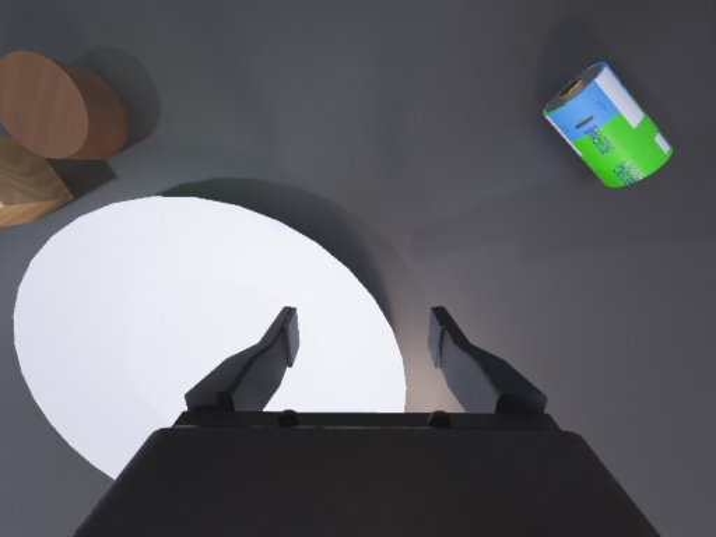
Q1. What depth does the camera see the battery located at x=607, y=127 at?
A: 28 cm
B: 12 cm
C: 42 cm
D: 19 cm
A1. B

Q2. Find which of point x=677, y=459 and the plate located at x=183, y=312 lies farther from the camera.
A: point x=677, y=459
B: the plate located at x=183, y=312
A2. A

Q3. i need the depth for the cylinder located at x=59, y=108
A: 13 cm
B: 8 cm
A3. A

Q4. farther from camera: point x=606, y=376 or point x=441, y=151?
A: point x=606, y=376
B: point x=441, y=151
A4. A

